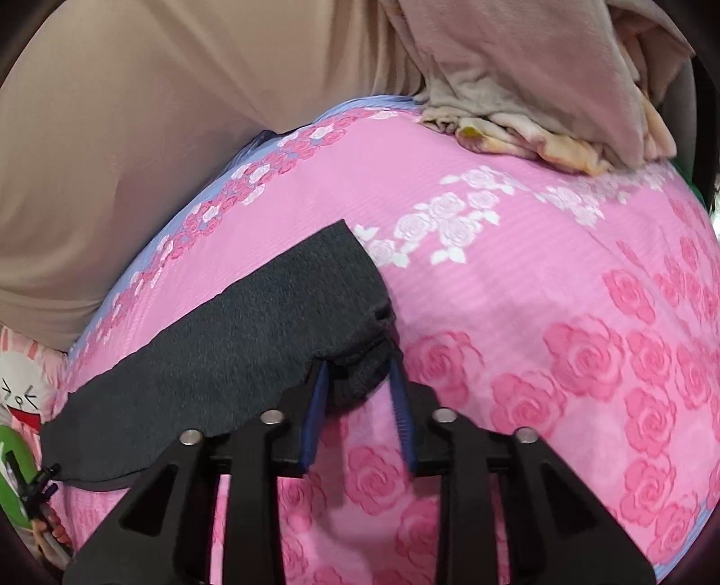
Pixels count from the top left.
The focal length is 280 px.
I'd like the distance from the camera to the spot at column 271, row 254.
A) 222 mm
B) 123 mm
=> A)
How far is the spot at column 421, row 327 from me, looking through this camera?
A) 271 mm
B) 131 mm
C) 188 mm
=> B)
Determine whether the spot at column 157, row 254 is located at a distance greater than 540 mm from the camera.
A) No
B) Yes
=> A)
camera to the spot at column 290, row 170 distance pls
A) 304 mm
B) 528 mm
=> A)
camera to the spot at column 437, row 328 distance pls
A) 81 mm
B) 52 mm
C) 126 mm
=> C)
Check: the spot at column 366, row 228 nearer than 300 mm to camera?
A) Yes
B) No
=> A)
